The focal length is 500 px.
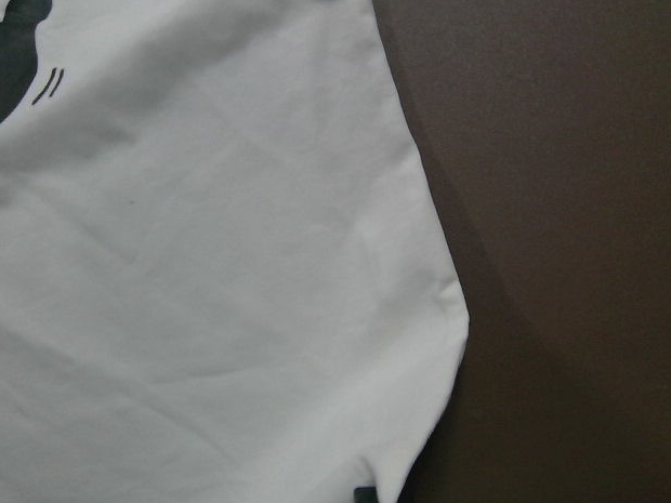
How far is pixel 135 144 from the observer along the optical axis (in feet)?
0.773

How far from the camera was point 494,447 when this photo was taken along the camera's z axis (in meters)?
0.208

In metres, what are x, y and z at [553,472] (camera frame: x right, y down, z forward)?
(0.089, 0.090, 0.204)

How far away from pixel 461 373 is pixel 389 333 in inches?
1.35

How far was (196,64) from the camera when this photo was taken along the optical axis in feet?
0.759

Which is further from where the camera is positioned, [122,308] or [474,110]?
[122,308]

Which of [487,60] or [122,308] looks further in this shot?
[122,308]

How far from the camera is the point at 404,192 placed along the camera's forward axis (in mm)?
215

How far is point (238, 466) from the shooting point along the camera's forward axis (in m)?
0.225

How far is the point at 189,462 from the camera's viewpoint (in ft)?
0.751

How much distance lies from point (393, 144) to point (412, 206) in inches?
1.11

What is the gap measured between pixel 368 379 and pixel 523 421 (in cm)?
6.6

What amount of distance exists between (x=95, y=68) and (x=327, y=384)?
0.184 m

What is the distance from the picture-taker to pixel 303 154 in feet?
0.730

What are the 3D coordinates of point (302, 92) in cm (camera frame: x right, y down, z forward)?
(-1.5, -7.1, 22.3)

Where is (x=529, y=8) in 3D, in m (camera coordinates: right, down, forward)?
(0.081, -0.102, 0.208)

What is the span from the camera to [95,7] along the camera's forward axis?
0.239 m

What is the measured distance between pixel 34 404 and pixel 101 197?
0.104 metres

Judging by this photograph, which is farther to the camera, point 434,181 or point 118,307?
point 118,307

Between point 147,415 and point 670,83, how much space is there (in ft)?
0.871

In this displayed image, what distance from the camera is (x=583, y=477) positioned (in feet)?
0.661
